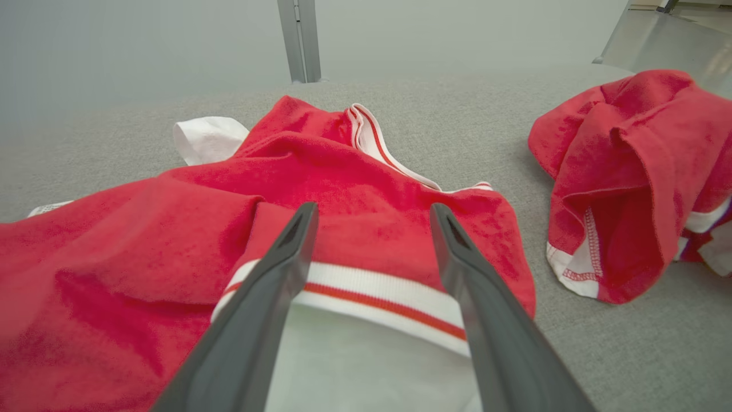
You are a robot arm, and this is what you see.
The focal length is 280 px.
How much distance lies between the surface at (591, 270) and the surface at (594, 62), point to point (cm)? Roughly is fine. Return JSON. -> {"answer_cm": 110}
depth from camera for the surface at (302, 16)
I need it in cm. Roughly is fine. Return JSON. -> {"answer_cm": 60}
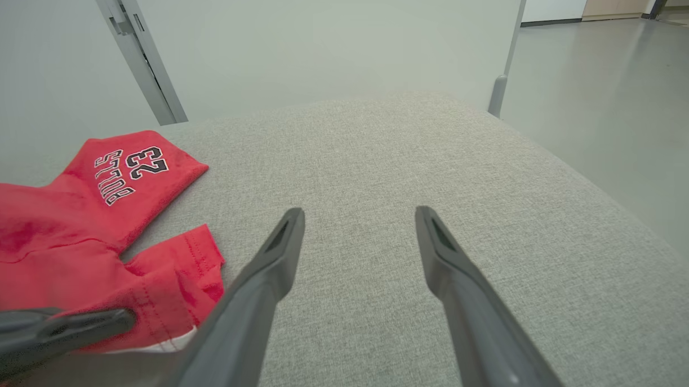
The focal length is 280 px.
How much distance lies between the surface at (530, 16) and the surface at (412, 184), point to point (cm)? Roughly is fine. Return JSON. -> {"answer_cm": 365}
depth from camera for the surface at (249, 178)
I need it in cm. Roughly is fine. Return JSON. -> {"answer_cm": 28}
